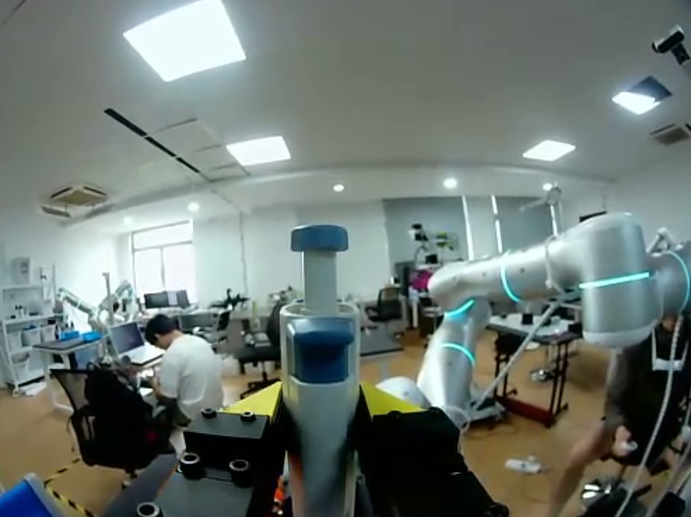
### how far away is the point at [73, 232] from the camera in this shot
Answer in metres.
3.61 meters

### how far away is the point at [109, 102] from the camera in this shot
Answer in metres.
1.44 meters

### how far away is the point at [67, 210] from the camera in this shot
Answer in metres.
3.03 meters

### how far away is the point at [528, 387] from the camera in this shot
Answer in metres.
2.35 meters

### how far away is the point at [432, 52] from the camera in this shot
Answer in metres.
1.62 meters

### how far away is the point at [251, 71] from the camera in this shot
Answer in metres.
1.68 meters

### How far is the point at [91, 203] from where the picture was taken (metres)?
3.08 meters

